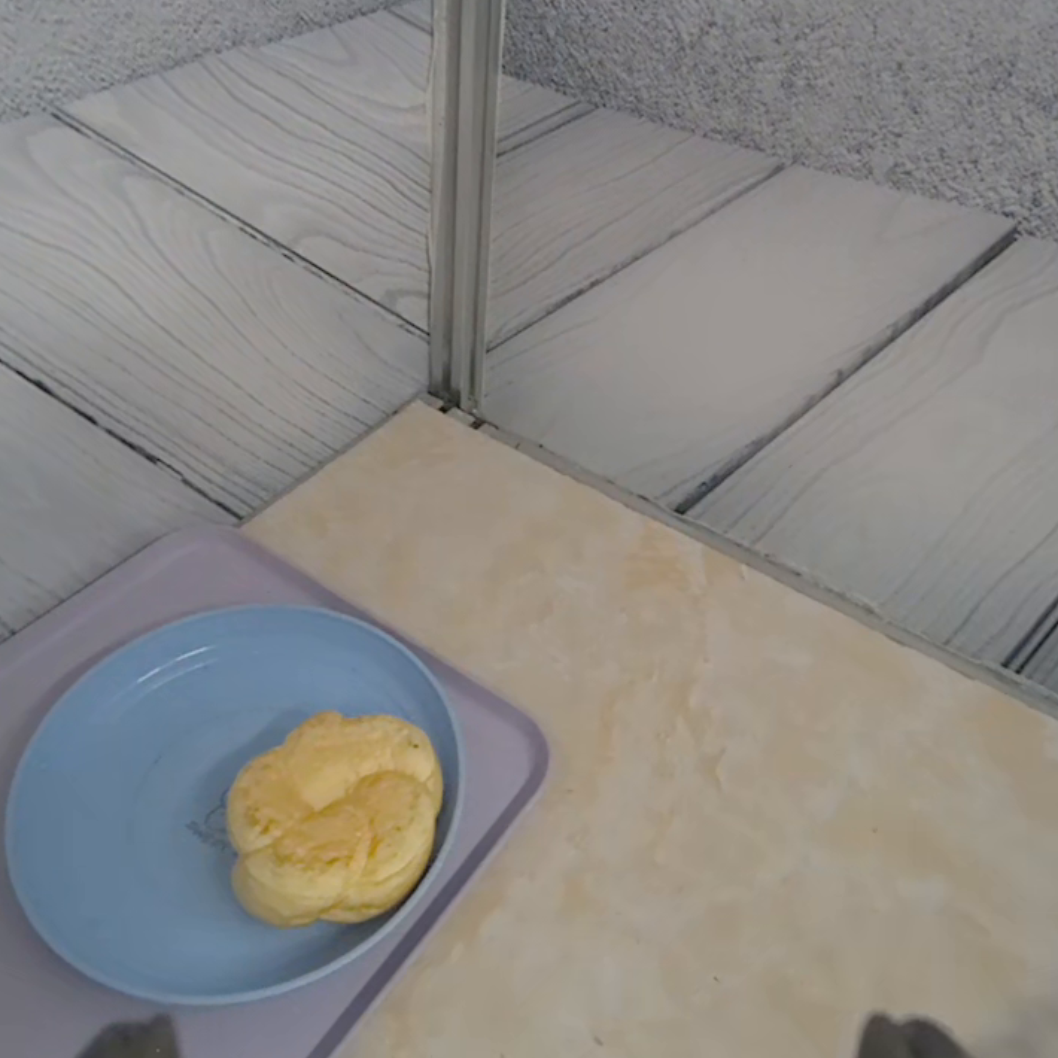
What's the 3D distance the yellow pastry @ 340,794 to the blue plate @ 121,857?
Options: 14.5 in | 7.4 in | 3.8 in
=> 3.8 in
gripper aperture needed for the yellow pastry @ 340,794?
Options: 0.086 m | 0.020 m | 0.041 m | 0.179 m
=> 0.086 m
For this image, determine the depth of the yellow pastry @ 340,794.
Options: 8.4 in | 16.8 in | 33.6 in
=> 16.8 in
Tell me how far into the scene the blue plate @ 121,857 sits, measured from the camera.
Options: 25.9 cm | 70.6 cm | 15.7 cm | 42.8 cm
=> 42.8 cm
